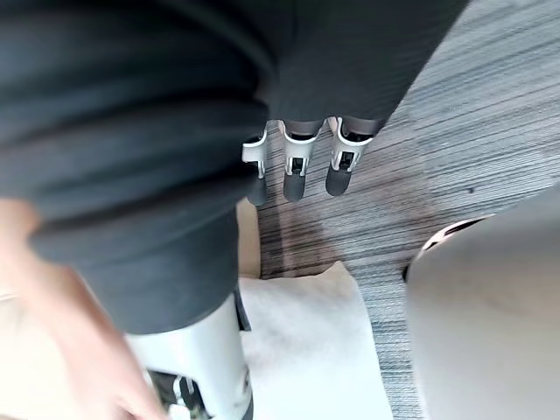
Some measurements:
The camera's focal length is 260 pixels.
Pixel [390, 64] appears at a camera distance of 7.2 cm.
Measured from the camera, pixel [469, 76] is 48.4 cm away.
The distance between the camera and pixel [103, 316] comes out to 16.2 cm.
When pixel [381, 288] and pixel [202, 238] are compared by camera distance, the farther is pixel [381, 288].
The actual distance between pixel [103, 316] and pixel [381, 288] is close to 46.0 cm.
